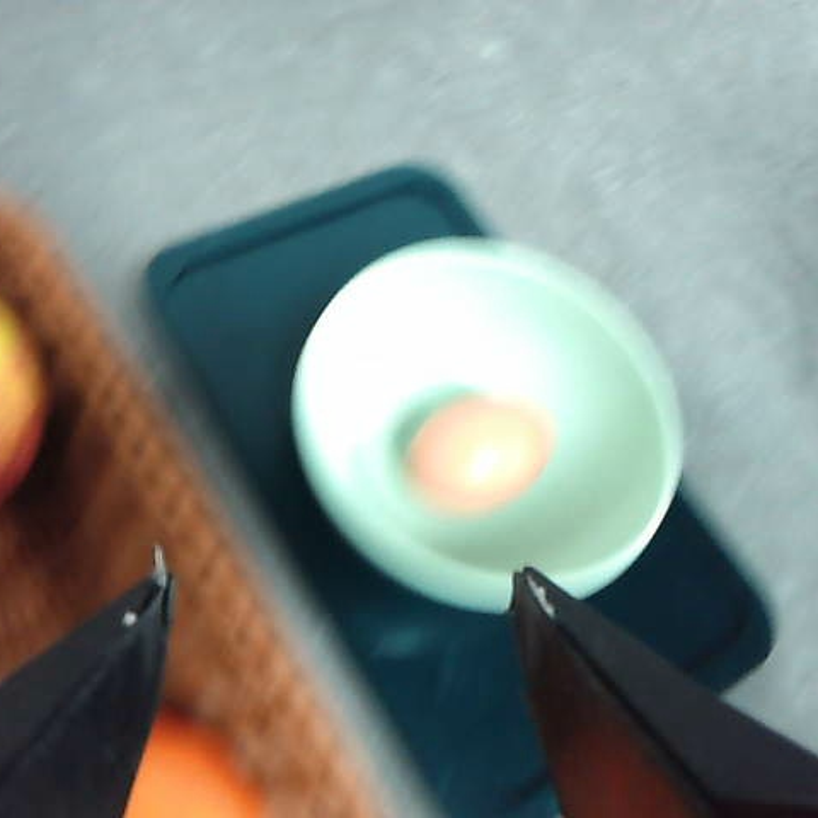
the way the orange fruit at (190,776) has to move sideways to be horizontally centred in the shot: right.
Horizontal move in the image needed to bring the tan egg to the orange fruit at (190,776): left.
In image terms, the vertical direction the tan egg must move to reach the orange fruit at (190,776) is down.
